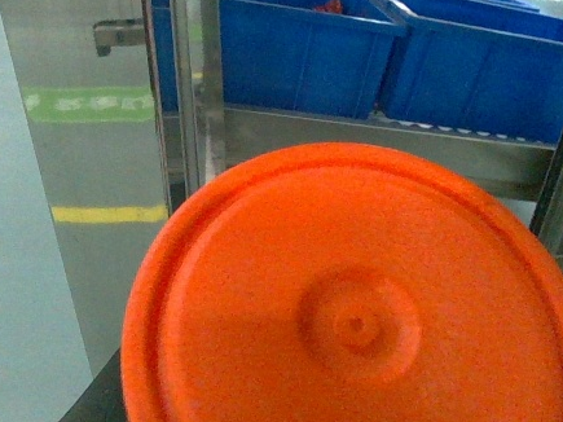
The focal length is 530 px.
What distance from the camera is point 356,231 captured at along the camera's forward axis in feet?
0.218

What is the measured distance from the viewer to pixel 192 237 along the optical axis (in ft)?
0.217

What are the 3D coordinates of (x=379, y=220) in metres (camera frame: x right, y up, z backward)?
(0.012, -0.001, -0.067)

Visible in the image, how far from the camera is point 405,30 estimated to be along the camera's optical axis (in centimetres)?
77.5

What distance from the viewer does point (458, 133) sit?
0.865 metres

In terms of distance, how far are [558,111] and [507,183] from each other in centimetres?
14.7

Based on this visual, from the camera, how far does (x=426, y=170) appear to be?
0.224ft

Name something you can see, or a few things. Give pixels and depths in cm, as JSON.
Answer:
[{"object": "orange round plastic lid", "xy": [361, 335], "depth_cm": 6.8}]

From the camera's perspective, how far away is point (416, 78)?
830 mm

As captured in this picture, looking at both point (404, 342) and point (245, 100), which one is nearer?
point (404, 342)

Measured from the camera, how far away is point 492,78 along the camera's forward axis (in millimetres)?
849

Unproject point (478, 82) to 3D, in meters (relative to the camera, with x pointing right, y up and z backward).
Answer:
(0.316, 0.209, -0.847)

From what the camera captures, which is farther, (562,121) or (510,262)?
(562,121)

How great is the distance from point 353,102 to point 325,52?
9.9 centimetres

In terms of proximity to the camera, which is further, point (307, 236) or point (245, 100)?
point (245, 100)

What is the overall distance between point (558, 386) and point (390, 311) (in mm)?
23

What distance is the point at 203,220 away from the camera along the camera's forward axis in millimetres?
66

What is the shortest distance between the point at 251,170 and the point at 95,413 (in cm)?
3.8
